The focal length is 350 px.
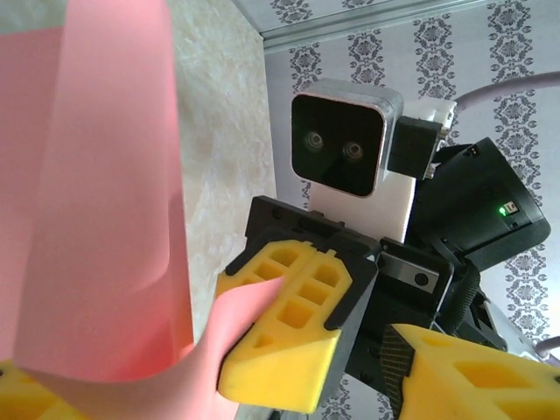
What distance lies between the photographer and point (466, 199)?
20.0cm

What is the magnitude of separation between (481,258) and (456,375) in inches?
7.27

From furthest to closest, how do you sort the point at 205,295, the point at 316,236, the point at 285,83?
1. the point at 285,83
2. the point at 205,295
3. the point at 316,236

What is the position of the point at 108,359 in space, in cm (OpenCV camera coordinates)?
(-3.4, 3.0, 6.9)

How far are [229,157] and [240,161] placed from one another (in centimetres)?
4.2

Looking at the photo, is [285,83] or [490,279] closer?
[490,279]

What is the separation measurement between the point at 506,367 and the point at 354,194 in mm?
97

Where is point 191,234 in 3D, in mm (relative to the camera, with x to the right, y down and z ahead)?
(-96, 25, 398)

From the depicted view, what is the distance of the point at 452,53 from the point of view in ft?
2.250

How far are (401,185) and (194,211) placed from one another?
0.967 ft

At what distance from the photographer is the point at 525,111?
0.642m

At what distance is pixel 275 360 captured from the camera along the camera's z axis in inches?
4.21

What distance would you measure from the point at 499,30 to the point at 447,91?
14.0cm

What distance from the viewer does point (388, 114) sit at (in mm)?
131

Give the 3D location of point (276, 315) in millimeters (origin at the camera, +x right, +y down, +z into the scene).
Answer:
(1, 35, 119)

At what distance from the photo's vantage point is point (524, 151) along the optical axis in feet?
2.110

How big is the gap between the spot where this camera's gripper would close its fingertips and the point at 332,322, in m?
0.029

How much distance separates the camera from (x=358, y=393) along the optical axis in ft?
2.550

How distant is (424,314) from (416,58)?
0.700 m

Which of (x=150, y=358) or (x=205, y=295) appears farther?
(x=205, y=295)

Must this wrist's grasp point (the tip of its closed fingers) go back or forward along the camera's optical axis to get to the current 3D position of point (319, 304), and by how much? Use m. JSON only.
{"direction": "forward", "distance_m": 0.029}

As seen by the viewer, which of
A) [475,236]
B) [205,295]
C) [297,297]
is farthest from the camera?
[205,295]

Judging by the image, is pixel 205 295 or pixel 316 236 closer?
pixel 316 236

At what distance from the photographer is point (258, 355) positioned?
105mm

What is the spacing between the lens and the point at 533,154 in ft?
2.094

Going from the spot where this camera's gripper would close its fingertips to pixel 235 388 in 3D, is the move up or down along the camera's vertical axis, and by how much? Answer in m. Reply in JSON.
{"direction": "down", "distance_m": 0.021}

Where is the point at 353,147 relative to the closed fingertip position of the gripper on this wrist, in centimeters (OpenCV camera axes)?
(3.2, -6.2, 5.0)
